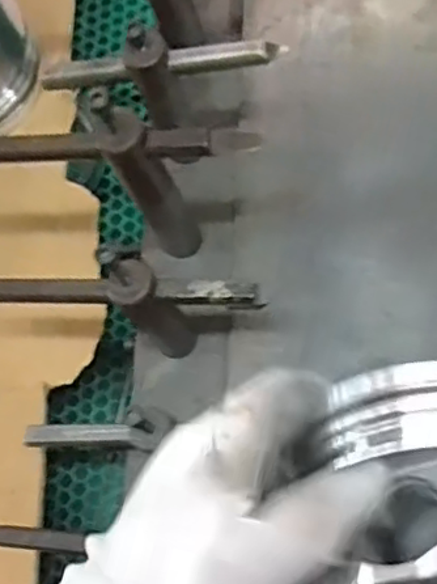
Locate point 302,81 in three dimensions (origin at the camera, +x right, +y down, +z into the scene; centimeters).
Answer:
(5.3, -12.2, 47.1)

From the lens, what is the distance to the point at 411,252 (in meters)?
0.405

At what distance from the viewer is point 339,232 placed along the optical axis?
0.424m

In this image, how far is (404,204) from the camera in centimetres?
42.1

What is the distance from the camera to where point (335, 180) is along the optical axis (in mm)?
442

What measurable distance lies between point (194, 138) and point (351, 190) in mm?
119

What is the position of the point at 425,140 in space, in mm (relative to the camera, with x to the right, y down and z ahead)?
(120, -85, 435)

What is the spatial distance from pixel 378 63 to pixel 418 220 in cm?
10.6

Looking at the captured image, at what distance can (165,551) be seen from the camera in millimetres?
221

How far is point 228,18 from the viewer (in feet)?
1.686

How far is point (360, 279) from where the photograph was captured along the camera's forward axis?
1.318ft

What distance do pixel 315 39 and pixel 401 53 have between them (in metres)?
0.052

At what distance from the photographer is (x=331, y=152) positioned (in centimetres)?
45.0

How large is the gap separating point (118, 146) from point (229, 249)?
0.339ft

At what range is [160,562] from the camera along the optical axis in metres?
0.220

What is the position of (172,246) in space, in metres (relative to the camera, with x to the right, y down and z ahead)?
(-0.026, -0.024, 0.451)

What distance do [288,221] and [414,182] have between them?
7.4cm

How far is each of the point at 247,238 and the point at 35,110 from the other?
0.615 feet
